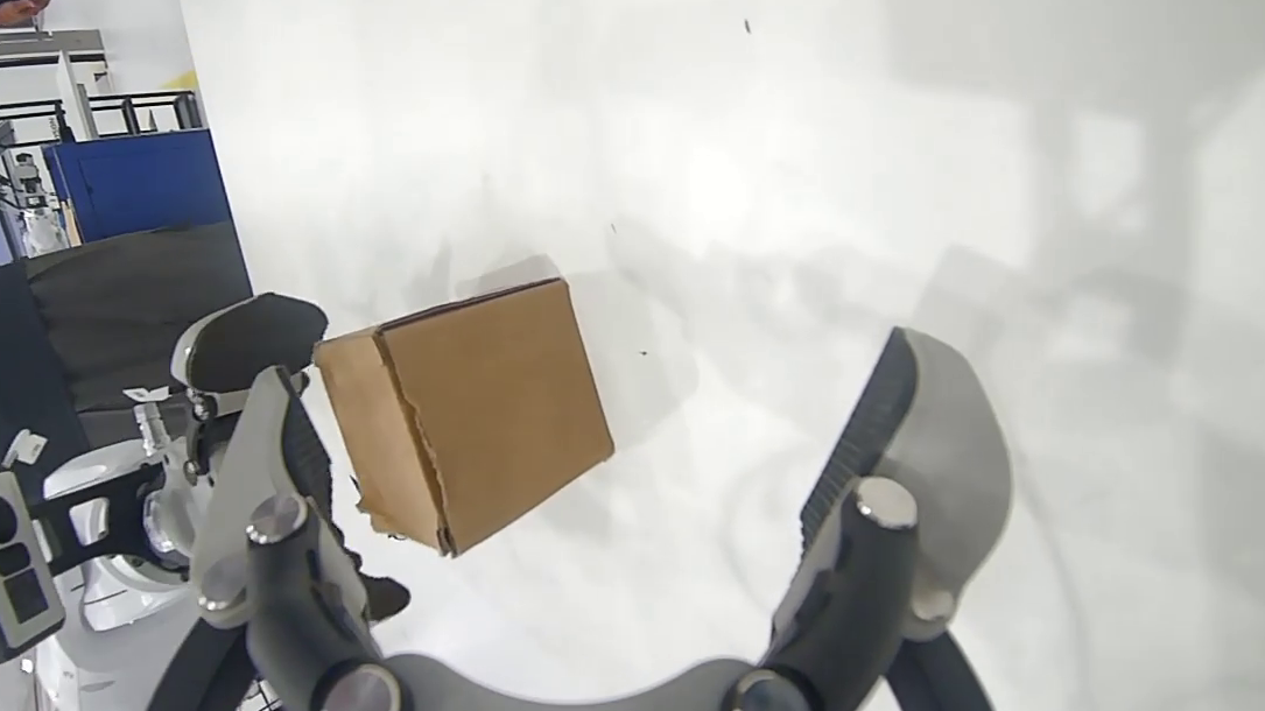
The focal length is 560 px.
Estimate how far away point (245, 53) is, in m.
0.416
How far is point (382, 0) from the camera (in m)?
0.263
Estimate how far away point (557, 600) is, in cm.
31.0
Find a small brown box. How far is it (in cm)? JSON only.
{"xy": [466, 409], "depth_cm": 19.3}
